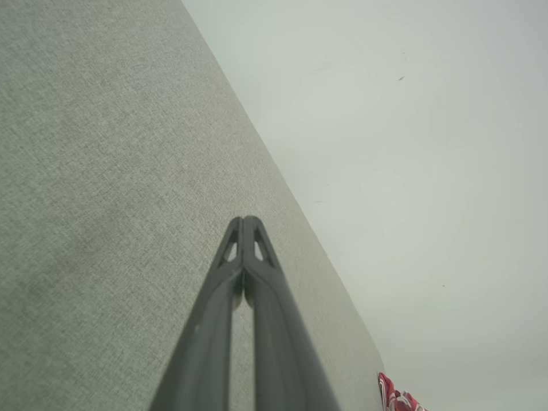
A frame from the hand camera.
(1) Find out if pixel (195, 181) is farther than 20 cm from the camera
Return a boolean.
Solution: True
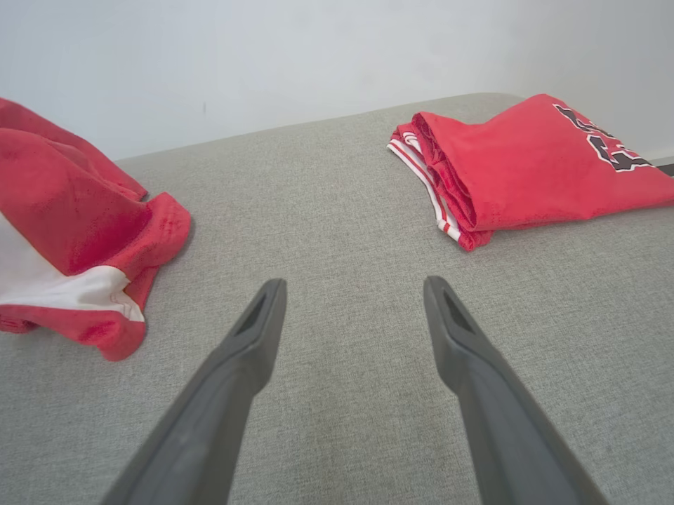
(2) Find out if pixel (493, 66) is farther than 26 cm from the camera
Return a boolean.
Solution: True
